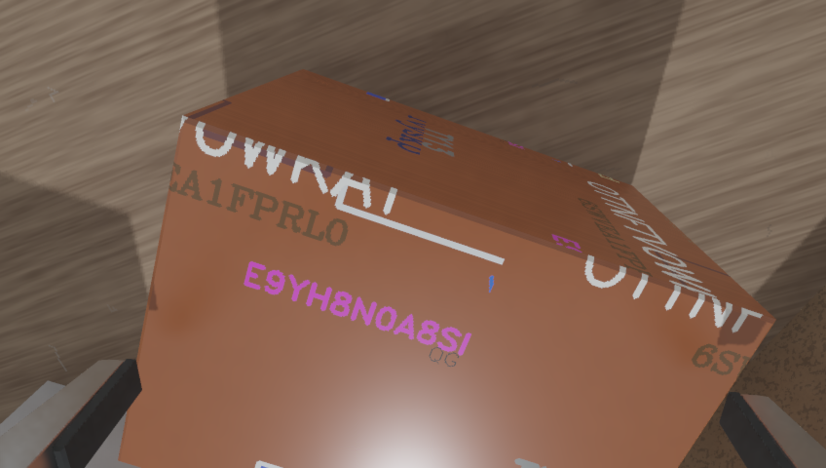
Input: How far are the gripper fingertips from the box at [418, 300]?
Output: Around 0.6 inches.
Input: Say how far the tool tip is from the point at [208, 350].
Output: Around 1.7 inches.
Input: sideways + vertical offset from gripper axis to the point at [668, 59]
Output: 2.7 inches right and 1.8 inches up.
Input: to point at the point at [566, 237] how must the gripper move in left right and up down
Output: 1.0 inches right and 0.9 inches up.
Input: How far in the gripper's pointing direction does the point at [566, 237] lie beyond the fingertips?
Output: Around 0.6 inches.
